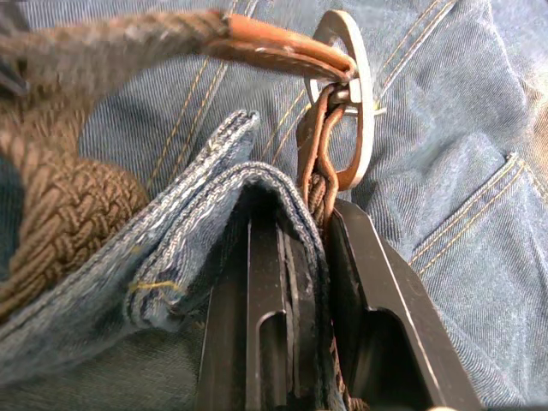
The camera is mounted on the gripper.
Question: How far is the spot at pixel (x=213, y=149) from me, looking through this camera (inches)? Answer in a sentence.
Answer: The distance from the camera to the spot at pixel (x=213, y=149) is 2.9 in.

Question: What's the z-distance of the spot at pixel (x=67, y=190) from the camera (inches)? Answer in a sentence.
Answer: From where the picture was taken, the spot at pixel (x=67, y=190) is about 2.4 in away.

Question: Which sits in front relative to the camera, the spot at pixel (x=383, y=128) or the buckle at pixel (x=351, y=94)? Answer in a sentence.
Answer: Of the spot at pixel (x=383, y=128) and the buckle at pixel (x=351, y=94), the lower depth value goes to the buckle at pixel (x=351, y=94).

Question: Depth estimate for the spot at pixel (x=265, y=202), please. Give it in inches. Answer in a sentence.
Answer: The depth of the spot at pixel (x=265, y=202) is 2.9 in.

Question: What's the camera depth reading for the spot at pixel (x=184, y=149) (inches)? Answer in a sentence.
Answer: The camera's distance to the spot at pixel (x=184, y=149) comes out to 5.4 in.

